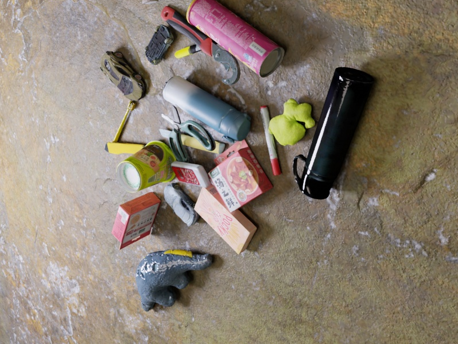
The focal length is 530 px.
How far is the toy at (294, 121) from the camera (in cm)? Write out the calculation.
Edges: (310, 104), (276, 140)
True span across the line of sight ≈ 9.7 cm
Apparent span = √((310 - 276)² + (140 - 104)²) = 50 px
Depth = focal length × true span / apparent span = 530 × 9.7 / 50 = 102.8 cm
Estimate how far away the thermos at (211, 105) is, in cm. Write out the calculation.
Edges: (165, 84), (248, 133)
True span across the line of sight ≈ 21.0 cm
Apparent span = √((248 - 165)² + (133 - 84)²) = 96 px
Depth = focal length × true span / apparent span = 530 × 21.0 / 96 = 115.9 cm
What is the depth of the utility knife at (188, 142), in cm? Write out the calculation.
Edges: (160, 134), (225, 149)
True span across the line of sight ≈ 15.6 cm
Apparent span = √((225 - 160)² + (149 - 134)²) = 67 px
Depth = focal length × true span / apparent span = 530 × 15.6 / 67 = 123.4 cm
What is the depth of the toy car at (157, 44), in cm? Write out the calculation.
Edges: (169, 27), (149, 61)
True span across the line of sight ≈ 9.3 cm
Apparent span = √((169 - 149)² + (61 - 27)²) = 39 px
Depth = focal length × true span / apparent span = 530 × 9.3 / 39 = 126.4 cm
